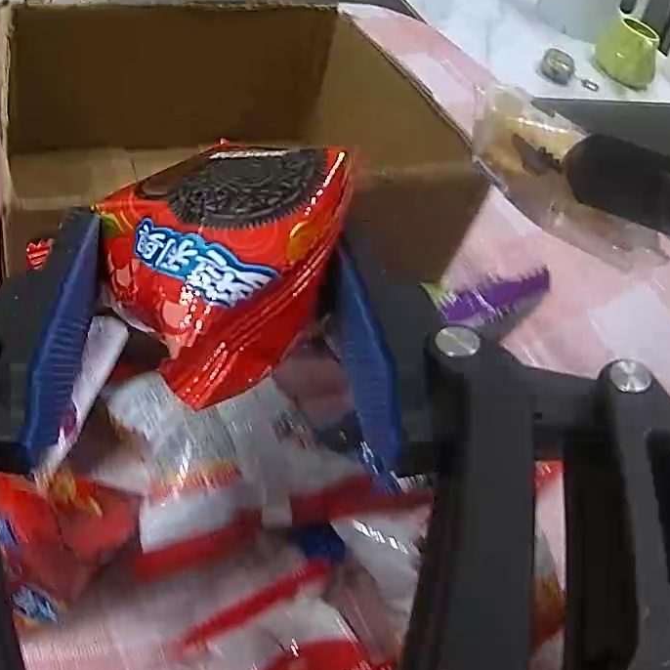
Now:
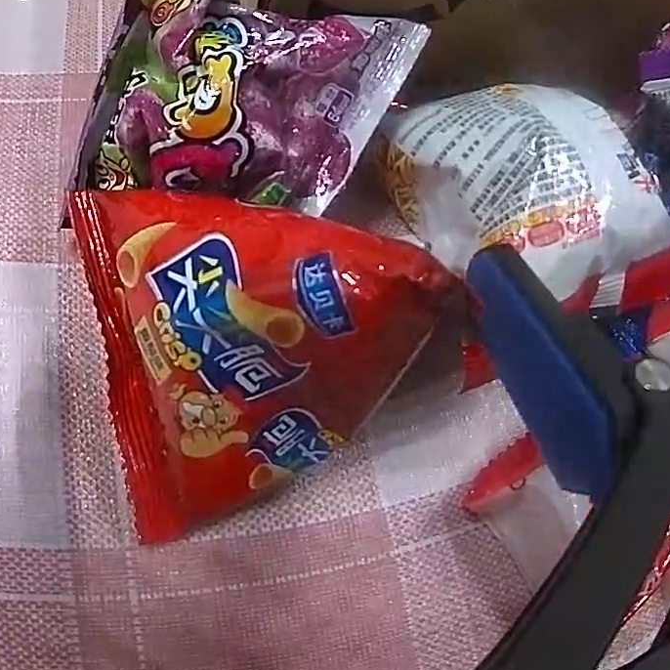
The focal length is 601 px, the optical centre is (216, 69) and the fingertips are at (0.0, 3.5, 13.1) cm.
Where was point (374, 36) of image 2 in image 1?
[90, 333]
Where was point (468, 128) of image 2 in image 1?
[152, 405]
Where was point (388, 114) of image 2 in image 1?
[105, 388]
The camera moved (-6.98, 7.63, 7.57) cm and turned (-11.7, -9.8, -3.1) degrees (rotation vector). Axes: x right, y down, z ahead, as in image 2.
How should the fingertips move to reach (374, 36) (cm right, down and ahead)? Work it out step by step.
In image 1: (90, 333)
Lens distortion: too large to triangulate
Depth ~ 18.5 cm
Right of the camera = (x - centre x) * depth / focal length = (374 - 216) * 18.5 / 601 = 4.9 cm
Down from the camera = (y - centre y) * depth / focal length = (36 - 69) * 18.5 / 601 = -1.0 cm
Offset = (right, down, depth) - fingertips = (4.9, -1.0, 18.5) - (0.0, 3.5, 13.1) = (4.9, -4.5, 5.4) cm
If I closed now, would that point be between the fingertips? no
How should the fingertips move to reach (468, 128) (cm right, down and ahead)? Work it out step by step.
In image 1: (152, 405)
Lens distortion: too large to triangulate
Depth ~ 17.4 cm
Right of the camera ~ 7.8 cm
Down from the camera ~ 1.8 cm
Offset = (right, down, depth) - fingertips = (7.8, 1.8, 17.4) - (0.0, 3.5, 13.1) = (7.8, -1.7, 4.3) cm
If I closed now, would that point be between the fingertips? no
